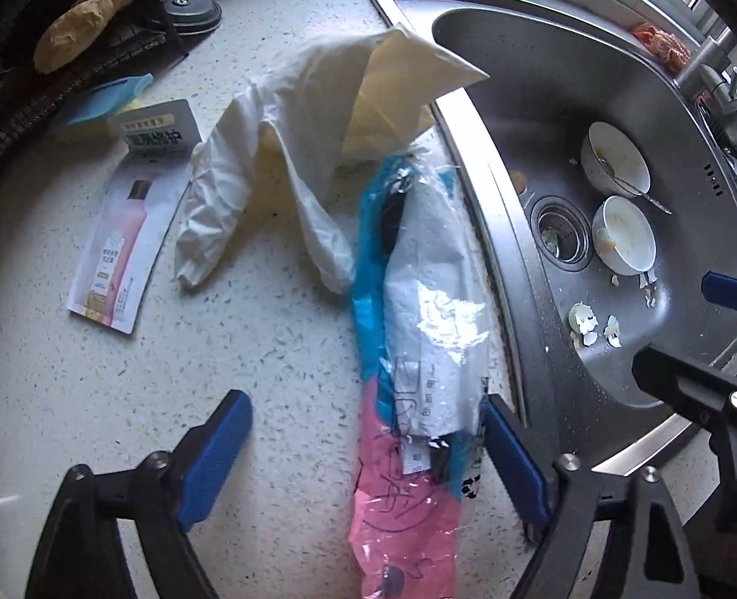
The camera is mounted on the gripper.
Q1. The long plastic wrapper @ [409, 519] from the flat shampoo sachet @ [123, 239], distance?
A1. 17.3cm

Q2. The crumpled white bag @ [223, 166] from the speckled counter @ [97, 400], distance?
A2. 12.3cm

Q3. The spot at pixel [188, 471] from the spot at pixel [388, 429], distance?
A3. 6.6cm

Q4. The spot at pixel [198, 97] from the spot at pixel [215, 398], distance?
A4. 16.5cm

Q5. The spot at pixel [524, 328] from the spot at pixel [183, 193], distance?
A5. 16.1cm

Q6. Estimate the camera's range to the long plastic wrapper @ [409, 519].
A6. 9.3cm

